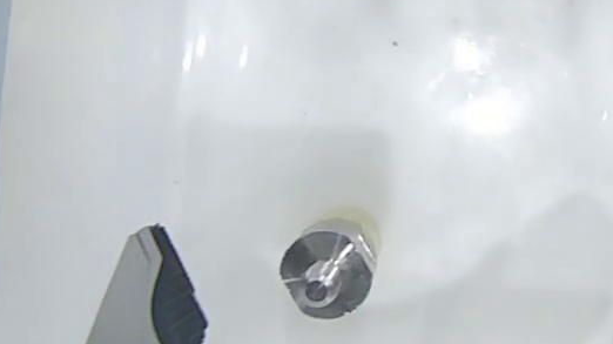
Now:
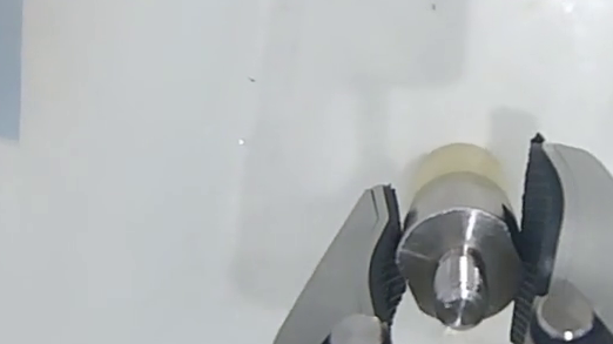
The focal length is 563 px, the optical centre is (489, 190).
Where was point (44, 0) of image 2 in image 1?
[17, 147]
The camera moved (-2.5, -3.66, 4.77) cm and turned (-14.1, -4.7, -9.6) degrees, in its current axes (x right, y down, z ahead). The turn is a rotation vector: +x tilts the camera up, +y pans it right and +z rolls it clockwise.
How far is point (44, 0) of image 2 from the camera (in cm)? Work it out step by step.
Match in image 1: (17, 147)
Lens distortion: too large to triangulate
Depth by eye: about 12.9 cm
